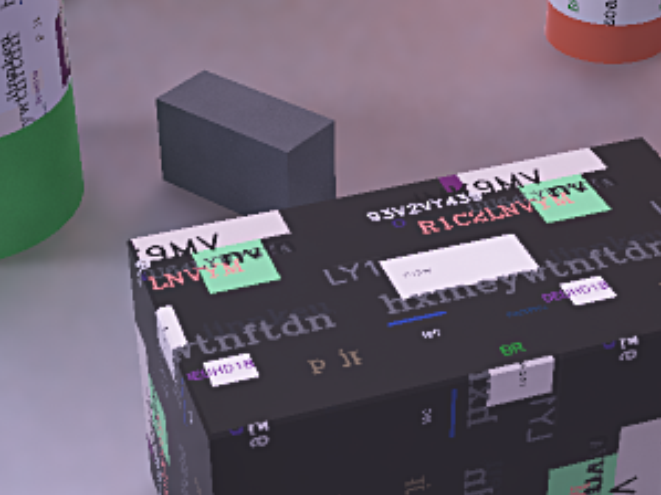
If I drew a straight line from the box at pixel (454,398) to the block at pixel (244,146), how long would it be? around 0.173 m
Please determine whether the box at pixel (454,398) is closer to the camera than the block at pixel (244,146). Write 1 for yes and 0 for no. 1
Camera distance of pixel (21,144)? around 0.447 m
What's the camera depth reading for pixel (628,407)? around 0.326 m
